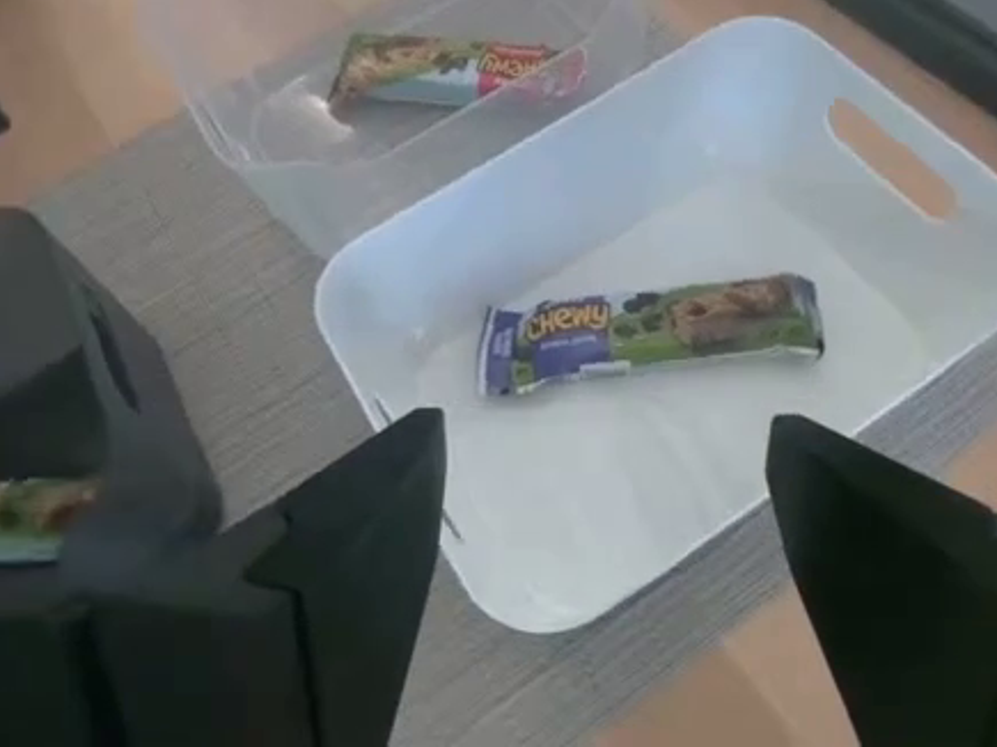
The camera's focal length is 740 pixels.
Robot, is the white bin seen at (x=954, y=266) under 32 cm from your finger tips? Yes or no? yes
